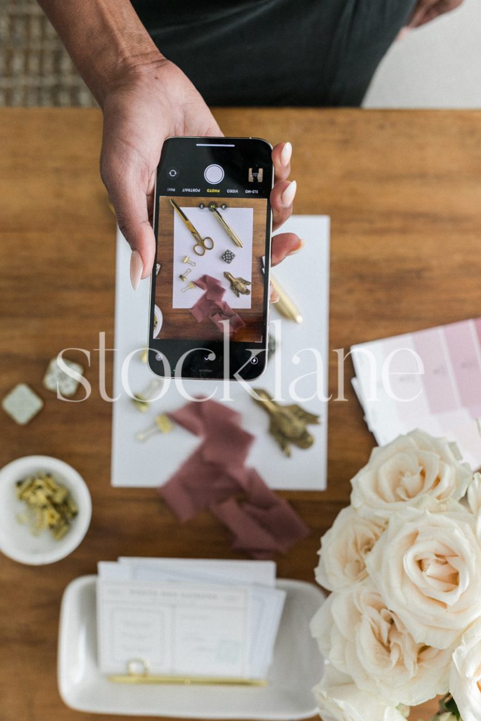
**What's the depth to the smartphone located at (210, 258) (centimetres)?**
65.9 cm

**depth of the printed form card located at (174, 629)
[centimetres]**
75.2 cm

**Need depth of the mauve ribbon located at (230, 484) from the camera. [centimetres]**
75.9 cm

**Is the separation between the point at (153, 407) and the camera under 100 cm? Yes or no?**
Yes

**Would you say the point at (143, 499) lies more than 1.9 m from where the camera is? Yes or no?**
No

